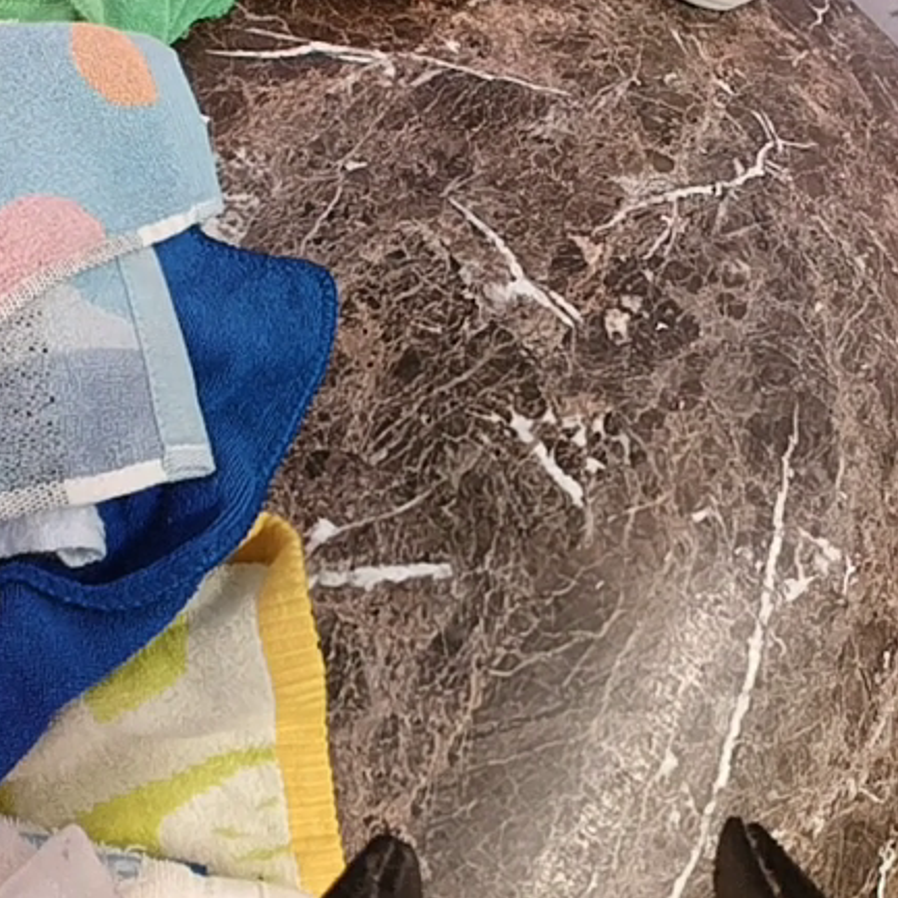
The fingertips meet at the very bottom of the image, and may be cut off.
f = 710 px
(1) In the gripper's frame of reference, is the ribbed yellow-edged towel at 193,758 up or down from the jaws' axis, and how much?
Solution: You'd move 4 cm down.
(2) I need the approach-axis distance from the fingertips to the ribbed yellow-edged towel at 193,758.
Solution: Approximately 5 cm.
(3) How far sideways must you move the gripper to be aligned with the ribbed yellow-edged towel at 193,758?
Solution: Something like 9 cm left.
